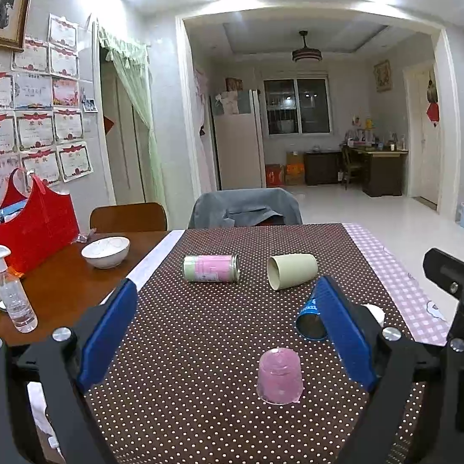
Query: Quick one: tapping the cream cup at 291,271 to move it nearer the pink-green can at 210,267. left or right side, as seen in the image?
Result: right
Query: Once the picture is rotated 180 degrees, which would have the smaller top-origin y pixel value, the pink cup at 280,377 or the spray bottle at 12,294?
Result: the pink cup
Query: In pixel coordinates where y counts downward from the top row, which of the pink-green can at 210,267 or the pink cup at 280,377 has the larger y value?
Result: the pink cup
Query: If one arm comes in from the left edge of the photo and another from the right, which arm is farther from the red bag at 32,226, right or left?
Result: right
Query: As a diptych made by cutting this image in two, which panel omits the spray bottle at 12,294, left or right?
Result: right
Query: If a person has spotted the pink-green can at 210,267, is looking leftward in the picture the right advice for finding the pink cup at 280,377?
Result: no
